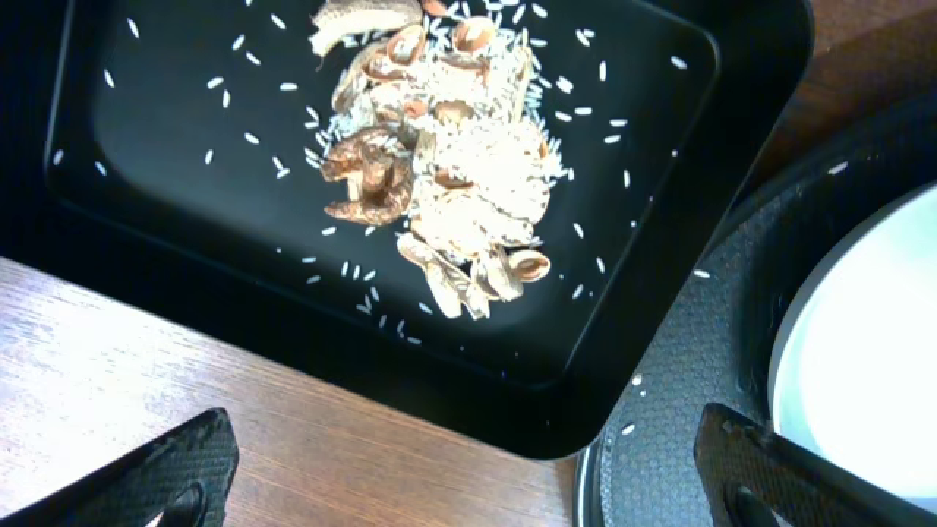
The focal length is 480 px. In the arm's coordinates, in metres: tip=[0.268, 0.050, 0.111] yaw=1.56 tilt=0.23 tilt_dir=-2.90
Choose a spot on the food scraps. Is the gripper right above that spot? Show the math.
Food scraps: pixel (438, 161)
Spot straight below the gripper: (482, 283)
Error right in the picture ≈ -0.018 m
Error up in the picture ≈ 0.051 m
Picture right, in the arm's axes = (cos(yaw), sin(yaw)) = (cos(1.56), sin(1.56)) = (0.011, 1.000)
Picture up, in the arm's axes = (-sin(yaw), cos(yaw)) = (-1.000, 0.011)
Move = error right · picture right + error up · picture up = -0.018 · (0.011, 1.000) + 0.051 · (-1.000, 0.011) = (-0.051, -0.017) m
New position = tip + move = (0.268, 0.050) + (-0.051, -0.017) = (0.217, 0.033) m
Length of the move = √((-0.051)² + (-0.017)²) = 0.054 m
Lined up (within 0.02 m)? 0.054 ≥ 0.02, so no
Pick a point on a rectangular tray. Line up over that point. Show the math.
Rectangular tray: pixel (161, 191)
Spot straight below the gripper: (482, 283)
Error right in the picture ≈ -0.142 m
Error up in the picture ≈ 0.036 m
Picture right, in the arm's axes = (cos(yaw), sin(yaw)) = (cos(1.56), sin(1.56)) = (0.011, 1.000)
Picture up, in the arm's axes = (-sin(yaw), cos(yaw)) = (-1.000, 0.011)
Move = error right · picture right + error up · picture up = -0.142 · (0.011, 1.000) + 0.036 · (-1.000, 0.011) = (-0.038, -0.142) m
New position = tip + move = (0.268, 0.050) + (-0.038, -0.142) = (0.230, -0.092) m
Length of the move = √((-0.038)² + (-0.142)²) = 0.147 m
Already lined up (within 0.02 m)? 0.147 ≥ 0.02, so no
